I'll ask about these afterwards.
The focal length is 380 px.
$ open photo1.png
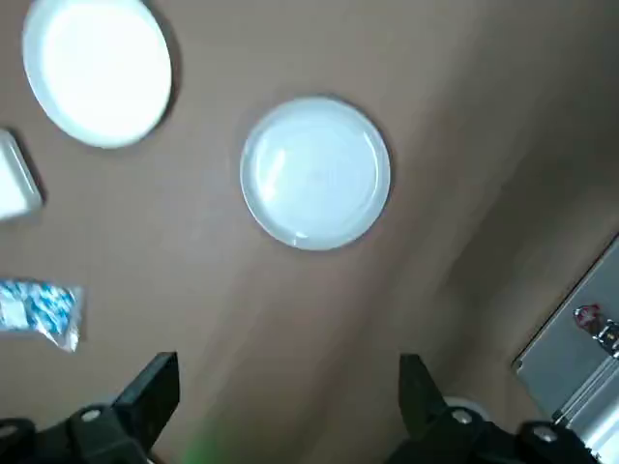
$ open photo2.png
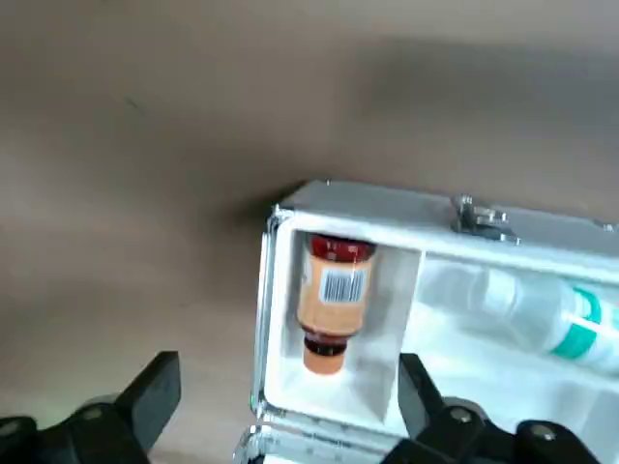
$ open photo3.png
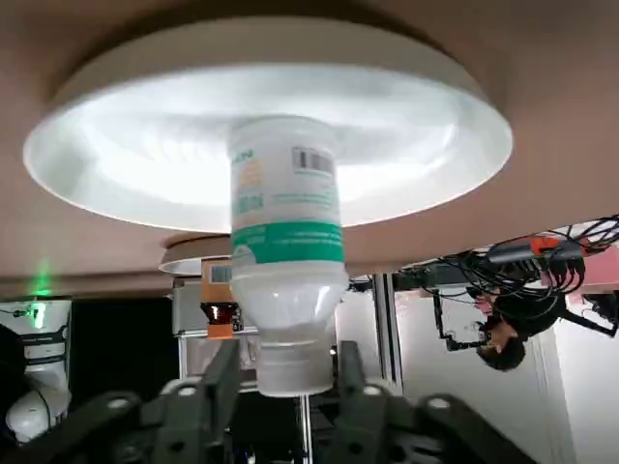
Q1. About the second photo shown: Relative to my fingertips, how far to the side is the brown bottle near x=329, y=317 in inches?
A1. 0.7 in right

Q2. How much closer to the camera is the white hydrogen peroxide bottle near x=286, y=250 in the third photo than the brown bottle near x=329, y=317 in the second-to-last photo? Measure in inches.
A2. 4.0 in

